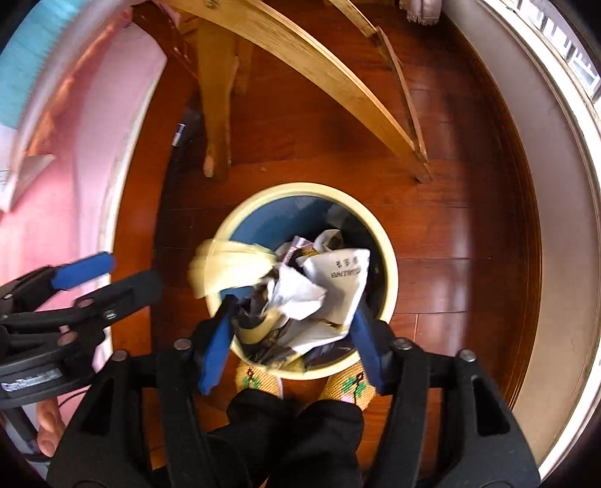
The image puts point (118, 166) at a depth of 13 in.
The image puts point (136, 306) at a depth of 4 in.
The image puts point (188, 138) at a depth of 27 in.
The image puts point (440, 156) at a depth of 18 in.
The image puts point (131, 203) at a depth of 15 in.
